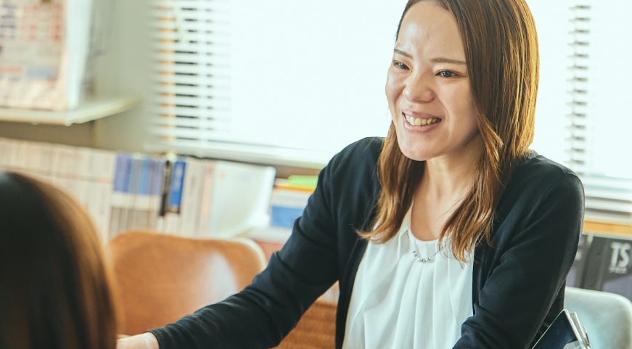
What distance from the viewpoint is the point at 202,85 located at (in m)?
3.49

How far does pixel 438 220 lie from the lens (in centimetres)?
210

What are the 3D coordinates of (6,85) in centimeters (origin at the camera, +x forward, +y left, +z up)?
(340, 82, 24)

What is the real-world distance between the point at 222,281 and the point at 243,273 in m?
0.05

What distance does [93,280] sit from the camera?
965mm

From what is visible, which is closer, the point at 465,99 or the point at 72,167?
the point at 465,99

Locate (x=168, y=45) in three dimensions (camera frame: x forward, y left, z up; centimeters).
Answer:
(350, 40, 35)

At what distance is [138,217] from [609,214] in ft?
3.89

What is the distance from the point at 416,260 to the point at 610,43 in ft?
3.78

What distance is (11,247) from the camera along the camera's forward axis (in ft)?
3.05

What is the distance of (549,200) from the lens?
1.94 m

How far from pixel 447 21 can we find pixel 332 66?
1330 millimetres

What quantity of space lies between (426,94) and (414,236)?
242mm

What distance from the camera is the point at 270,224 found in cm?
330

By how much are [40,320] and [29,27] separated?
2561 mm

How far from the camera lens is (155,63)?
3523 mm

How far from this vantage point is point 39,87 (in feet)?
11.1

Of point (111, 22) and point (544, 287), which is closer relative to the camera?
point (544, 287)

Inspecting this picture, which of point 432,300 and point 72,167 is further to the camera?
point 72,167

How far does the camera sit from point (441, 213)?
6.88 ft

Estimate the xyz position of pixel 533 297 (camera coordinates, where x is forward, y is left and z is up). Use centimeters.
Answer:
(188, -31, -18)
